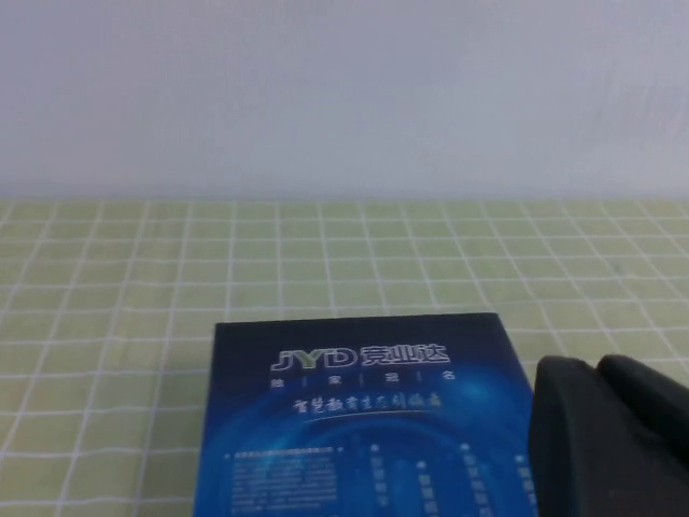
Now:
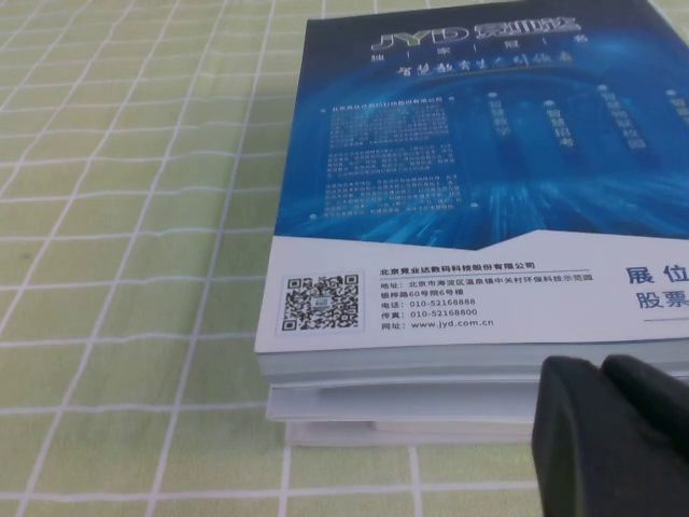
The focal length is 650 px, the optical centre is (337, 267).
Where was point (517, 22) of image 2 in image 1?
[397, 346]
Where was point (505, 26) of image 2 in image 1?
[387, 351]
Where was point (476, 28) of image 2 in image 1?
[362, 351]
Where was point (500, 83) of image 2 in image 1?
[381, 431]
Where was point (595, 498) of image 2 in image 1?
on the gripper
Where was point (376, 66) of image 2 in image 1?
[275, 394]
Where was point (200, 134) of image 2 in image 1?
[109, 421]
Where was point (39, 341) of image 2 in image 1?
out of view
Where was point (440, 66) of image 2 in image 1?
[332, 401]
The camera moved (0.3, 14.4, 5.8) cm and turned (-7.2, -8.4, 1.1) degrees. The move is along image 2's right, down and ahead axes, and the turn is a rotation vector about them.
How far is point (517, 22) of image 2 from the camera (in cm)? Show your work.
Match in image 1: (397, 346)
Lens distortion: small
Corrected for the turn = (397, 346) rotated by (7.2, 8.4, -1.1) degrees = (495, 263)
Shift in y = 263 − 22 = 241 px
Pixels from centre = 263 − 267 = -4 px
Depth = (focal length × move down − pixels from centre × move ahead) / shift = (650 × 14.4 − (-4) × 5.8) / 241 = (9360 − (-23.2)) / 241 = 9383.2 / 241 = 38.9 cm
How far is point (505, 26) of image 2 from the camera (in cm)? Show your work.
Match in image 1: (387, 351)
Lens distortion: small
Corrected for the turn = (387, 351) rotated by (7.2, 8.4, -1.1) degrees = (485, 268)
Shift in y = 268 − 26 = 242 px
Pixels from centre = 268 − 267 = 1 px
Depth = (focal length × move down − pixels from centre × move ahead) / shift = (650 × 14.4 − 1 × 5.8) / 242 = (9360 − 5.8) / 242 = 9354.2 / 242 = 38.7 cm
